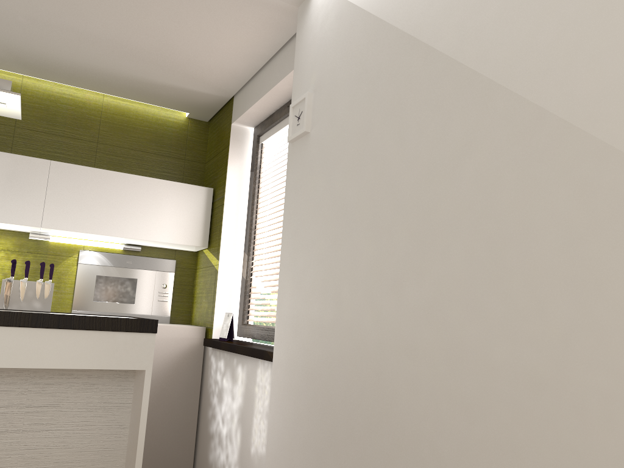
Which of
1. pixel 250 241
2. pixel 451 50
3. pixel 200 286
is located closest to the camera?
pixel 451 50

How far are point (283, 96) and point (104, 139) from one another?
148 cm

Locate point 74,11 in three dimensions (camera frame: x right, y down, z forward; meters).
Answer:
(-1.23, -1.15, 2.79)

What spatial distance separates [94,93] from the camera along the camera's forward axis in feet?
12.7

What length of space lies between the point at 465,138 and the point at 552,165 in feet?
0.99

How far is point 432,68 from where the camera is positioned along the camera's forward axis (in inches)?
63.5

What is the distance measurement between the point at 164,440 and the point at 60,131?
220cm

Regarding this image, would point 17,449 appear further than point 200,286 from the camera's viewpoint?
No

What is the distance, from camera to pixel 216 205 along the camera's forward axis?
12.5 ft

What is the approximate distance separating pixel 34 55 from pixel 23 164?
672 mm

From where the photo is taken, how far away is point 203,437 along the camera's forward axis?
341 centimetres

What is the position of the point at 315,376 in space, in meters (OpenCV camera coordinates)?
(0.01, 0.53, 2.01)

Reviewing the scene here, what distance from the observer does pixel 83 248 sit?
12.2 ft

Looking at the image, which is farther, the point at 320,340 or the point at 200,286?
the point at 200,286

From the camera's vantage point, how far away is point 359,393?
5.69 ft

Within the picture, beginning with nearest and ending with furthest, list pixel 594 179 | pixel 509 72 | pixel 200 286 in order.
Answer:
pixel 594 179, pixel 509 72, pixel 200 286

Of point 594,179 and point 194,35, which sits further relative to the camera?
point 194,35

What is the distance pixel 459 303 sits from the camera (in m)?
1.39

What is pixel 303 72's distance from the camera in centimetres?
247

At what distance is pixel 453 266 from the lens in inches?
56.1

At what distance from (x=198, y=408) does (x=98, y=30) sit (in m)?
2.39

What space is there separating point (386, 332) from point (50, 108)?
3.14 meters

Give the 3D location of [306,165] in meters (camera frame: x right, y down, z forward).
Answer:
(-0.02, -0.29, 2.32)
